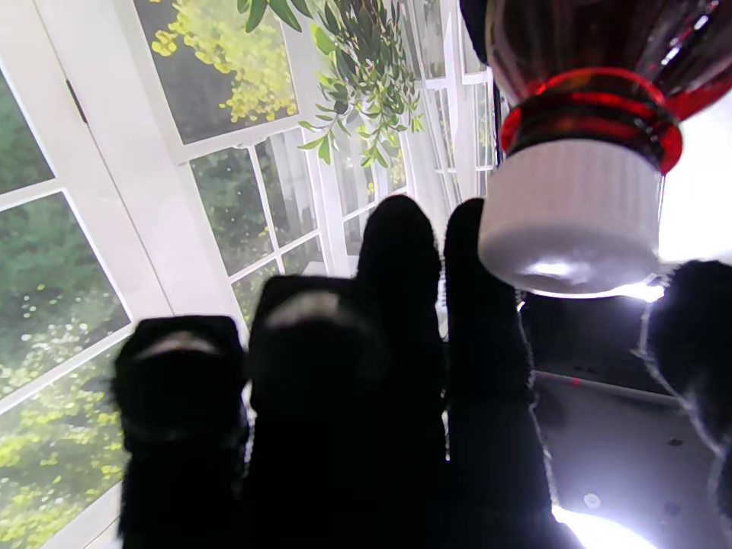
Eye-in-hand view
Pixel x=72, y=163 vs pixel x=223, y=27: is the first one nearer the camera? yep
Guess how far pixel x=730, y=244 is from the lens. Round it. Write numbers in words. two hundred seventeen centimetres
Is pixel x=348, y=152 located more distant from the camera compared to pixel x=43, y=185? yep
Which has the larger depth value, pixel x=569, y=398 or pixel x=473, y=139? pixel x=569, y=398
Measure how far pixel x=730, y=244 and pixel x=473, y=139 are from each other. Round it. Write numbers in words. one hundred eighty-nine centimetres
How far apart are pixel x=43, y=185 and pixel x=72, y=163 in real space, point to point? Round it. Write numbers in words. three centimetres
